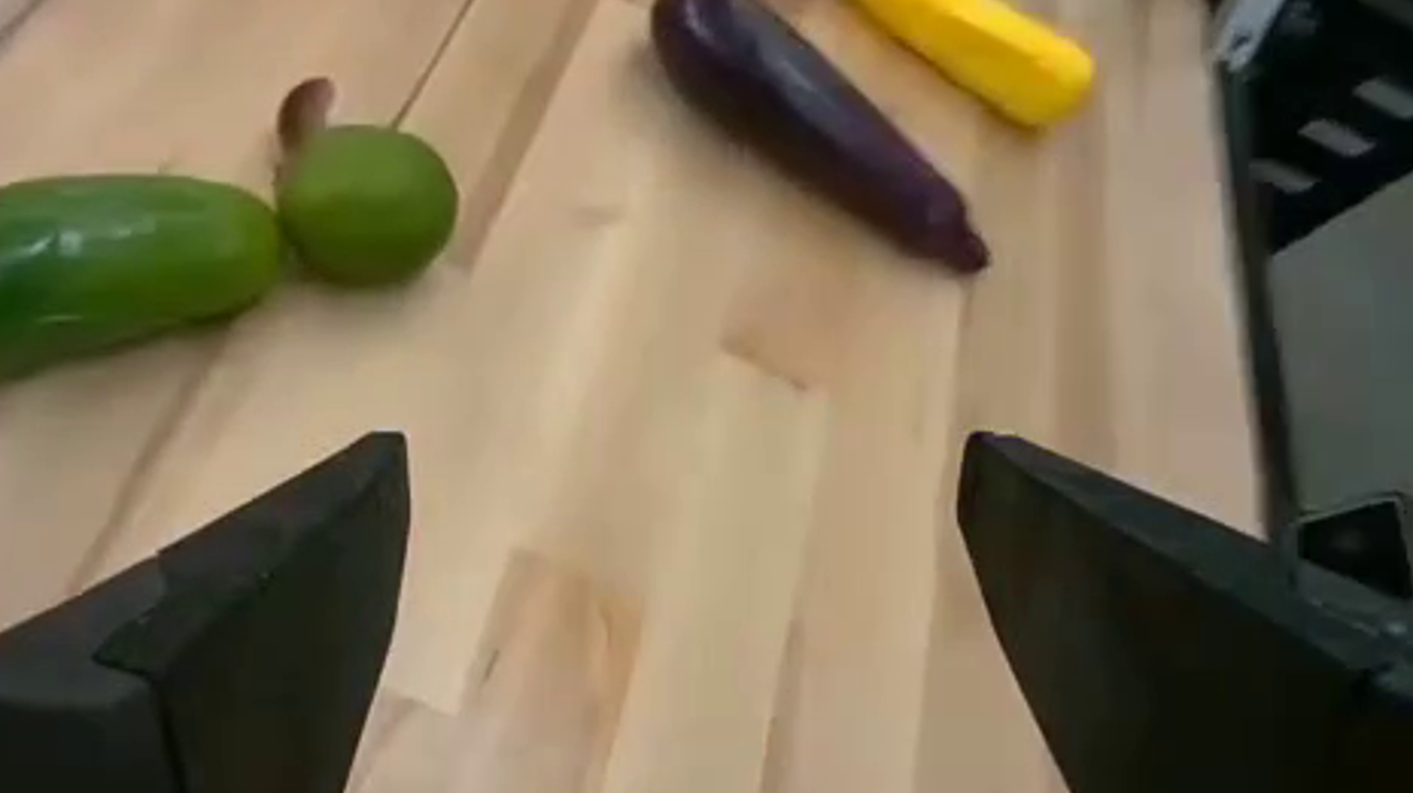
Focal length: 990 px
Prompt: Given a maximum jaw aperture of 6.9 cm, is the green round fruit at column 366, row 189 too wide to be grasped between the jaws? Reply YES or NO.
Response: NO

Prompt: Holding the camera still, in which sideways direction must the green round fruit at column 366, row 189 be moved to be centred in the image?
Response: right

